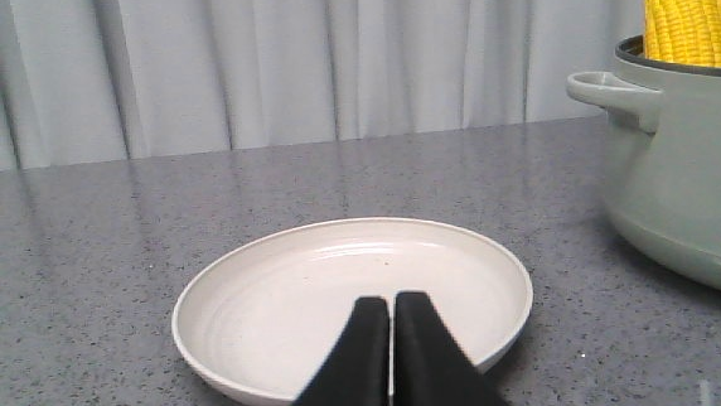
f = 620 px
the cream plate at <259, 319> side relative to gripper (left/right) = Left.
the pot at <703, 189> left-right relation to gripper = Right.
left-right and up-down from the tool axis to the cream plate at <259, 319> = Left by 2.8 inches / down by 5.4 inches.
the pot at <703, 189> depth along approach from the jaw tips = 8.1 inches.
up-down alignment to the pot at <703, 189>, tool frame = Down by 2.2 inches.
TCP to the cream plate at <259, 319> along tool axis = 8.2 inches.
